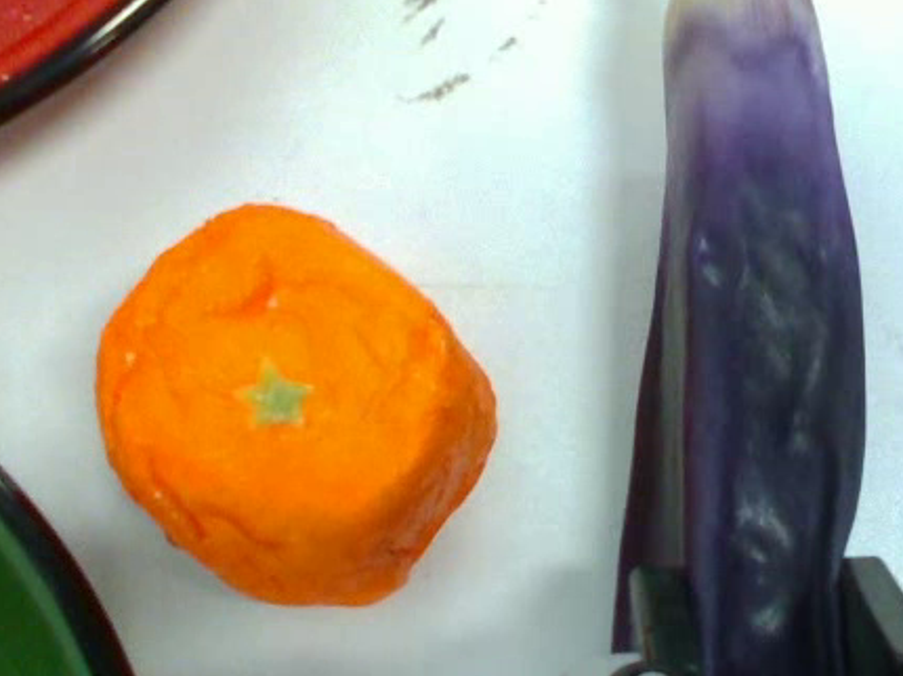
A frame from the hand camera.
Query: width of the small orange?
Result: 59 millimetres
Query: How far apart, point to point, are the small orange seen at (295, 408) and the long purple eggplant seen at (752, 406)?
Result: 66 millimetres
